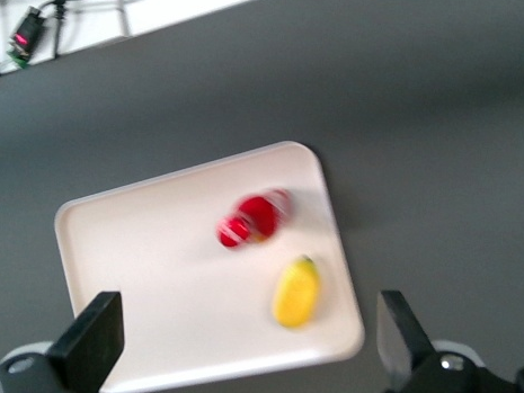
If the image were mirrored left to right before planning, on which side, right or left, would the tray at (x=139, y=240) appear? right
A slot cut to match the width of the bottle at (x=259, y=216) is used for the tray at (x=139, y=240). Is the slot too narrow or too wide for it? too narrow
Suppose a life-size photo of the tray at (x=139, y=240) is scaled to the real-world size of the bottle at (x=259, y=216). Does it get enlarged? no
To centre the tray at (x=139, y=240) in the next shot, should the wrist yaw left or right? left
